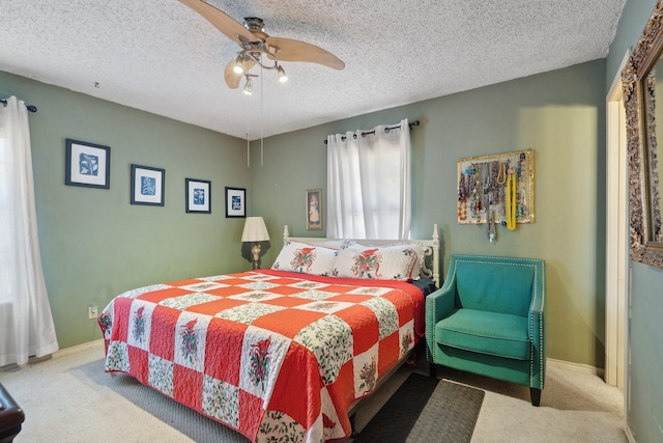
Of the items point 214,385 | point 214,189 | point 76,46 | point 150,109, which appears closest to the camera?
point 214,385

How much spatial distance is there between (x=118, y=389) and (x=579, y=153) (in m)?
3.98

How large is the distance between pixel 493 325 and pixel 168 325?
2.17m

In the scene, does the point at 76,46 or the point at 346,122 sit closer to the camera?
the point at 76,46

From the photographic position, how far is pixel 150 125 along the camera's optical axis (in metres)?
3.52

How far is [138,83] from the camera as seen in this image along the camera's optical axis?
2.80 metres

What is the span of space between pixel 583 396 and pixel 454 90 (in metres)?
2.69

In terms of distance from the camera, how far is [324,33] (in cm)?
212

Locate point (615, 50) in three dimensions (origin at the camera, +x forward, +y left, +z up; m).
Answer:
(2.11, -1.93, 1.16)

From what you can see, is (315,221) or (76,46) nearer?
(76,46)

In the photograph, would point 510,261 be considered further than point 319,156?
No

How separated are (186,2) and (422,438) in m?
2.55

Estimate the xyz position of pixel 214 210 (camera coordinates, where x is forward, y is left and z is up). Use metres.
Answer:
(4.20, 1.58, 0.15)

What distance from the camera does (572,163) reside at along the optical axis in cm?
253

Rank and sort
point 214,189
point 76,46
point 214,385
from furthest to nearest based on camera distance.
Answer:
point 214,189 → point 76,46 → point 214,385

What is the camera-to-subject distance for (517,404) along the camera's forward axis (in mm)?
2061

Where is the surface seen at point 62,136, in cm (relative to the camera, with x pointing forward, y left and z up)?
(288, 250, 79)

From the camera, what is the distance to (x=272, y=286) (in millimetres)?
2613

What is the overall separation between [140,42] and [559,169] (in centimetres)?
336

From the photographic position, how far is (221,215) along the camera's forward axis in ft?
14.1

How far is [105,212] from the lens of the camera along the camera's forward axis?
3162 mm

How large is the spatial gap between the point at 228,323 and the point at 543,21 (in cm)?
269

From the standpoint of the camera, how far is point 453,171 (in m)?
3.08
